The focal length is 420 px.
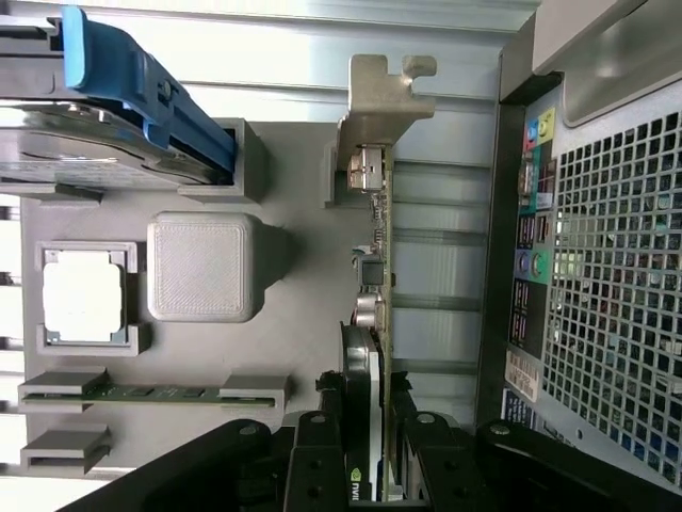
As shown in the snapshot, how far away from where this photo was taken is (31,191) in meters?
0.207

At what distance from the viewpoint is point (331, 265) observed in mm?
251

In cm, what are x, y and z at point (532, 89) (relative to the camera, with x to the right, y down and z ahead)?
(9.7, -8.7, 20.9)

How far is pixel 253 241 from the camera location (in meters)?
0.111

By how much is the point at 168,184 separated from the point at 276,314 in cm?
9.5

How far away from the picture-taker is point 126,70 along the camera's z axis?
0.318ft

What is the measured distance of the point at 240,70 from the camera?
24.9cm

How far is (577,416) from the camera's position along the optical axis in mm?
169

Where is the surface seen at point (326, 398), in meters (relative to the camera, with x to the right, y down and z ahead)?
(-0.004, 0.043, 0.130)

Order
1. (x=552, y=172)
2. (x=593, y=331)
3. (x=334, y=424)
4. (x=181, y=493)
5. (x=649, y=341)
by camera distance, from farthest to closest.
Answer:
(x=552, y=172), (x=593, y=331), (x=649, y=341), (x=334, y=424), (x=181, y=493)

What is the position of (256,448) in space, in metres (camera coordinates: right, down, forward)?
(-0.019, 0.043, 0.095)

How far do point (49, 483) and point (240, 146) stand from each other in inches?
9.85

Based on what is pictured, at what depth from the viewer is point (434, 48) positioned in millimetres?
249

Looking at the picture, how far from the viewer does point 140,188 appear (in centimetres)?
22.8

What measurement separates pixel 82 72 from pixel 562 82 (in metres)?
0.198

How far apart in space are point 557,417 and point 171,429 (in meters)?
0.216

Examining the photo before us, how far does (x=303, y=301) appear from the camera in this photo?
25.2 centimetres

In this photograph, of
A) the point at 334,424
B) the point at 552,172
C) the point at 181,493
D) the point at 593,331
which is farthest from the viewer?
the point at 552,172

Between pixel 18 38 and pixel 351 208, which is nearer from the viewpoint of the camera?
pixel 18 38

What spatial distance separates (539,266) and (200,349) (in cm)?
19.6

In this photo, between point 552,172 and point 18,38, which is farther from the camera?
point 552,172
